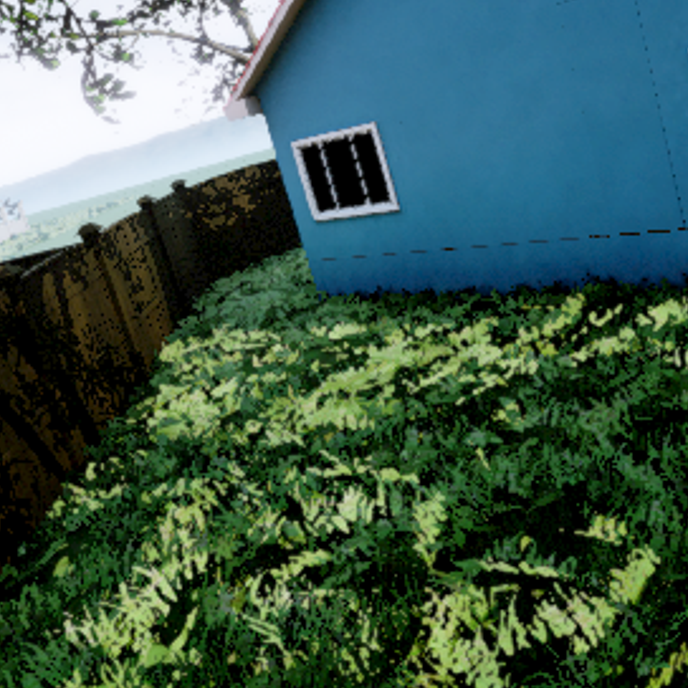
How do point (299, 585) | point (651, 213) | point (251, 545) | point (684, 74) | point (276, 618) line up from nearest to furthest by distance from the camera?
point (276, 618), point (299, 585), point (251, 545), point (684, 74), point (651, 213)

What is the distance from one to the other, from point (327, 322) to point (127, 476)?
180 inches

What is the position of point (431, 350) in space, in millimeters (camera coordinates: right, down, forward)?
(1098, 26, 10034)

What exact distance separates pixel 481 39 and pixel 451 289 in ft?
12.8

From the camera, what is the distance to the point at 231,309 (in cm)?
1566

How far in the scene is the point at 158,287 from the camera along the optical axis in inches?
584

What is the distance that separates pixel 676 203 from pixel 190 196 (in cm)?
1200

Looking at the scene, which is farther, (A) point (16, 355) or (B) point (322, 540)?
(A) point (16, 355)

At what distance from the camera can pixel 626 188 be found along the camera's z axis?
9623 mm

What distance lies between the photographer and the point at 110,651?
637 cm

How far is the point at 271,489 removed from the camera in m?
7.60

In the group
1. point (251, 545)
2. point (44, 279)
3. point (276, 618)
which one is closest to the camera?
point (276, 618)

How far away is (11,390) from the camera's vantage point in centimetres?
890

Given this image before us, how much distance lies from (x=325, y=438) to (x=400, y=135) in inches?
203

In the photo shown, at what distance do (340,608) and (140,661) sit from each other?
4.74ft

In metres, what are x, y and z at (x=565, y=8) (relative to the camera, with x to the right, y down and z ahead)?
(2.69, -4.08, 9.13)

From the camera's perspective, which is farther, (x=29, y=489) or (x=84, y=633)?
(x=29, y=489)

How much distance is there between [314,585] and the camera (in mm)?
6078

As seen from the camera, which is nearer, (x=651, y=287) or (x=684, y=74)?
(x=684, y=74)

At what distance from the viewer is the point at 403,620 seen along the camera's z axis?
5712mm

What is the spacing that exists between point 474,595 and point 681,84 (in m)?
6.25

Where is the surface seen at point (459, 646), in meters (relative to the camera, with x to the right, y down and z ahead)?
(0.70, 1.72, 5.02)

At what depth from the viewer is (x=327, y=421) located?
8940 millimetres
